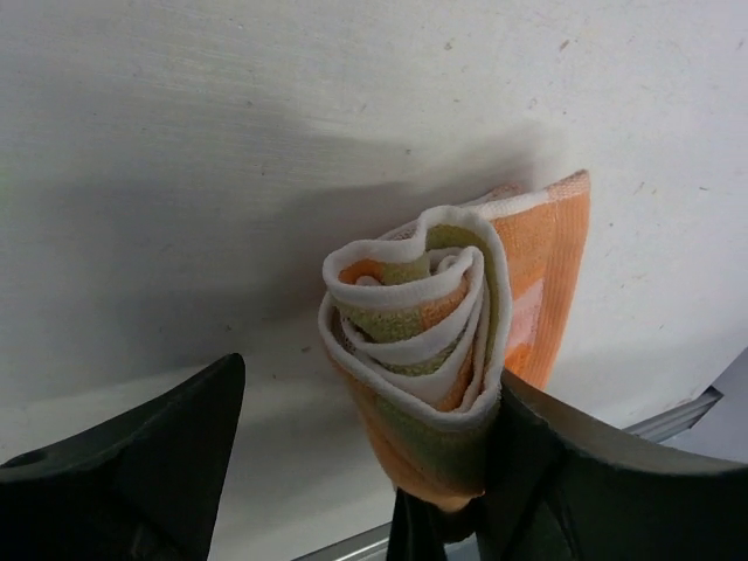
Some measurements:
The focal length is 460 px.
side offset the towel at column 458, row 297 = 2.7 cm to the right
